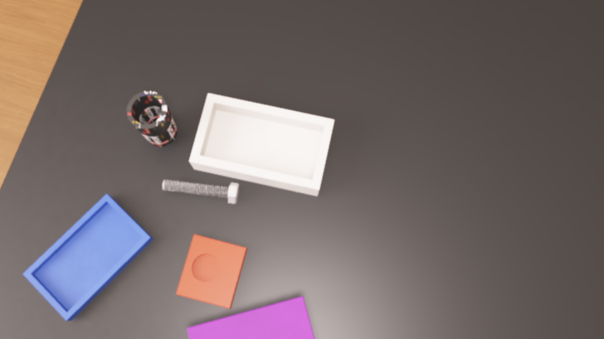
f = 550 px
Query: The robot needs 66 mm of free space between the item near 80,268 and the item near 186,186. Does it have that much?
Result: No.
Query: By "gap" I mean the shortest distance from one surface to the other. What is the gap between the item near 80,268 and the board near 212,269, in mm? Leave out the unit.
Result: 41
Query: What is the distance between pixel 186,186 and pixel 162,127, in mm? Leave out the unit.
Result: 67
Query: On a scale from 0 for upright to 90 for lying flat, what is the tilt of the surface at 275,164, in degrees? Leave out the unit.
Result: 90
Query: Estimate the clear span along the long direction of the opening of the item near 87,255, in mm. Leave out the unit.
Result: 102
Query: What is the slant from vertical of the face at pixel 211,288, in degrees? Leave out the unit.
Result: 90
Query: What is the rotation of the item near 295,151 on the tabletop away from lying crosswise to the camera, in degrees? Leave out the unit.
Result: 12
